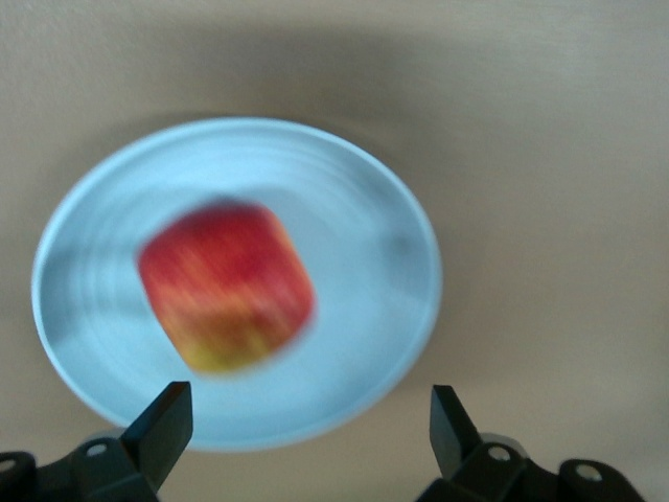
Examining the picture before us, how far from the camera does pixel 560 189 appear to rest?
0.248 meters

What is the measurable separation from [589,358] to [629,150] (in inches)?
7.01

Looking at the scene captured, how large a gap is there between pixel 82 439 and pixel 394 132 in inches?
10.67

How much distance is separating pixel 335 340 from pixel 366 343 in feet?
0.065

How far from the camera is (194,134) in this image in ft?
0.554

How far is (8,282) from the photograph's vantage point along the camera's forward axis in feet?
0.658

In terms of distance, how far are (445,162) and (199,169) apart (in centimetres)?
12.9

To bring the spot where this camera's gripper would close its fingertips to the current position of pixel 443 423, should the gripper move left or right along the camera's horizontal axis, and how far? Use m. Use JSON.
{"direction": "right", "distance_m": 0.045}

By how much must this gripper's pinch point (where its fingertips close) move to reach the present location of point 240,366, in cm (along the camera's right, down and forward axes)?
(-4.1, -0.3, 5.1)

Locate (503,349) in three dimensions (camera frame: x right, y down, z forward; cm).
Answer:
(12.6, 7.2, 30.6)

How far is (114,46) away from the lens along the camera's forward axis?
0.164 m

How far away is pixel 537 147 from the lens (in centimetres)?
23.1

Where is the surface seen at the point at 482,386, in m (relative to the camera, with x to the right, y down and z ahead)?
(0.115, 0.104, 0.321)

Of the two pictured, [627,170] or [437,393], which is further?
[627,170]

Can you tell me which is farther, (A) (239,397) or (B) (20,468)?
(A) (239,397)

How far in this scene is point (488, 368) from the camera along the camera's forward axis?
312 millimetres

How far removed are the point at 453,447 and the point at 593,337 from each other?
264 millimetres

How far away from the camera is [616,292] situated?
304 millimetres

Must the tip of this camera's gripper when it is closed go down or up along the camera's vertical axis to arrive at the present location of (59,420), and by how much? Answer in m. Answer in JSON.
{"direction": "down", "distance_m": 0.040}

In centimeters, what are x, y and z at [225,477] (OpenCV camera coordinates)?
(-8.5, 16.9, 30.6)

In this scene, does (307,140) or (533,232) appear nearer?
(307,140)

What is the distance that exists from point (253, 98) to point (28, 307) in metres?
0.159

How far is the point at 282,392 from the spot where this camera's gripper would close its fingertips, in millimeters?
104

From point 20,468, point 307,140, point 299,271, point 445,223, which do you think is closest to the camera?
point 20,468

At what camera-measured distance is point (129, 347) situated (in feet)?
0.717

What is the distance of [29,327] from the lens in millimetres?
215

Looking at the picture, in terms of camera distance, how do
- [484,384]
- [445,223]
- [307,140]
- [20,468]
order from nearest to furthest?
[20,468] < [307,140] < [445,223] < [484,384]
